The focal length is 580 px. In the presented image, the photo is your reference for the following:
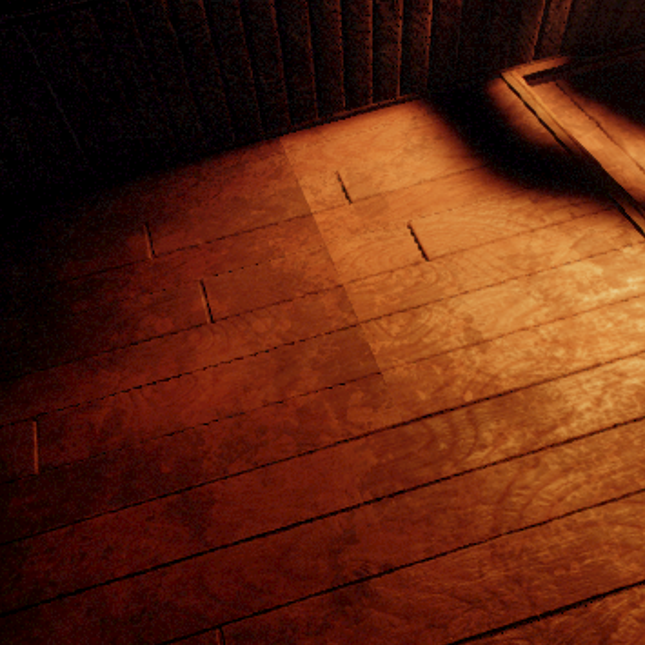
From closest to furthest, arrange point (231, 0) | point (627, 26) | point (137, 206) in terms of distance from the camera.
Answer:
point (231, 0) < point (137, 206) < point (627, 26)

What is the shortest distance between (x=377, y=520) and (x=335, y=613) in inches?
12.9

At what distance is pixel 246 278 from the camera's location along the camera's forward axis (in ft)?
8.64

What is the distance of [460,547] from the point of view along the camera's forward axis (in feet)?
5.86

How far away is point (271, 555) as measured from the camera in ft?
6.01

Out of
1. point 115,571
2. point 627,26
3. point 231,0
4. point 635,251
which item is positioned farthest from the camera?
point 627,26

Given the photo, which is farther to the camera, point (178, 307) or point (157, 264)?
point (157, 264)

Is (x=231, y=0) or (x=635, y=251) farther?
(x=231, y=0)

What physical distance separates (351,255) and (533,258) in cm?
78

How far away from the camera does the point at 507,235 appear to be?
2.67 m

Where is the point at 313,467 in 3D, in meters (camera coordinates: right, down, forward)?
(-0.03, 0.52, 2.02)

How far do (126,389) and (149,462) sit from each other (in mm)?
361

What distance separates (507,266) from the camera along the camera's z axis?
2.55 metres

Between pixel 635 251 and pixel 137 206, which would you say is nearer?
pixel 635 251

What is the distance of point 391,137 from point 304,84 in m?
0.52

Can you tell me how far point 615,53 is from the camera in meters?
3.51

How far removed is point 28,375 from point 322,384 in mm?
1242

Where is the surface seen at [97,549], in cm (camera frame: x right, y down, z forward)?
(-77, 78, 189)

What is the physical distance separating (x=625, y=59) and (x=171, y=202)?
268 cm

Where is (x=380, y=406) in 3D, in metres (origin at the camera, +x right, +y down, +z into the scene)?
(0.21, 0.32, 2.16)

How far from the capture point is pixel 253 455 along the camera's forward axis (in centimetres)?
207

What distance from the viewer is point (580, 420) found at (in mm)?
2057

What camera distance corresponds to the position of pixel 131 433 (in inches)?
85.4
